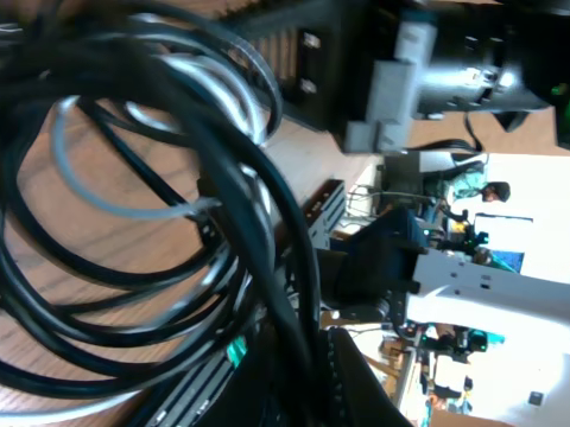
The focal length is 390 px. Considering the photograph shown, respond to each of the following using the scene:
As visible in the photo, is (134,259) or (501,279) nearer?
(134,259)

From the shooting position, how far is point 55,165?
227 millimetres

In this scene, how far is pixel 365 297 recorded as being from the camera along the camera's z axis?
1.278 feet

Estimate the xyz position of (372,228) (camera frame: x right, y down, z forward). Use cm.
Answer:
(10.0, 1.7, 43.6)

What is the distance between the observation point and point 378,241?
1.339ft

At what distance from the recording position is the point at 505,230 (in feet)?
9.981

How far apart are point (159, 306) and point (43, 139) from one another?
0.154m

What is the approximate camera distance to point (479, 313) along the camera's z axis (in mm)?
354

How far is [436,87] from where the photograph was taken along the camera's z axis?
0.619 feet

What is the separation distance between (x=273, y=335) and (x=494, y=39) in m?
0.180

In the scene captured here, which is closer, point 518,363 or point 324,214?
point 324,214

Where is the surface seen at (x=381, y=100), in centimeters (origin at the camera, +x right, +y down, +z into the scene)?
(4.2, -4.8, 16.3)

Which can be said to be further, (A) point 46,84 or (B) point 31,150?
(B) point 31,150

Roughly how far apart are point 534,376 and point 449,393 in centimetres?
131.1

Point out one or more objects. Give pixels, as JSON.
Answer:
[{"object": "white cable", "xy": [178, 211]}]

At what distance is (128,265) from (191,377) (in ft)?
0.388

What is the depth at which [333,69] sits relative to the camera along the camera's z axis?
0.568 feet

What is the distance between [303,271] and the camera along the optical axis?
85 millimetres
